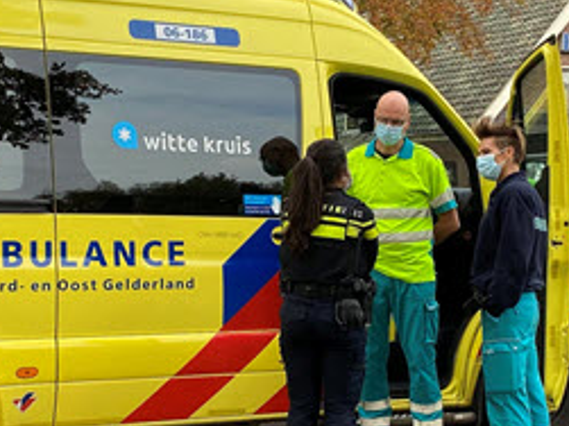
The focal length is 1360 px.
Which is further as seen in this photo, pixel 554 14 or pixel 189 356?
pixel 554 14

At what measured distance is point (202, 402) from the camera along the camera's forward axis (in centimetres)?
777

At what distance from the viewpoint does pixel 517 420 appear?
7.17m

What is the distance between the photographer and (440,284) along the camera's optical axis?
869cm

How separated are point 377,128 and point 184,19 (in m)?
1.33

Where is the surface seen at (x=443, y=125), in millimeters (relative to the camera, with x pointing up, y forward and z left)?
(563, 8881, -1025)

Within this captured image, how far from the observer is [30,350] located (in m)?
7.20

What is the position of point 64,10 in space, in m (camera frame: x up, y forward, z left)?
(1.11, 7.46, 1.21)

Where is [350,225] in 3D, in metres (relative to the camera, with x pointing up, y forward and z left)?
(-0.06, 6.69, -0.32)

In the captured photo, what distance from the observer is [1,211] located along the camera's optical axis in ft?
23.4

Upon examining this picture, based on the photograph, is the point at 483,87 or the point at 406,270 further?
the point at 483,87

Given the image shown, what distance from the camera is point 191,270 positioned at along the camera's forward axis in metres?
7.68

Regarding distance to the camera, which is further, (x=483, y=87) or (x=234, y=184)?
(x=483, y=87)

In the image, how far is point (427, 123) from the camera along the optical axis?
30.5ft

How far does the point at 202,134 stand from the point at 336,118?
99cm

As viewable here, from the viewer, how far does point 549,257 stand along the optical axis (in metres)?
7.77

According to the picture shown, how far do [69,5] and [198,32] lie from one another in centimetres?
80

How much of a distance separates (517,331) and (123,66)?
260cm

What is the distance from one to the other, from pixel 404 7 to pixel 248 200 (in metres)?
15.7

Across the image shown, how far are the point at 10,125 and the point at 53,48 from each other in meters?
0.51

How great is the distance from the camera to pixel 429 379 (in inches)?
302
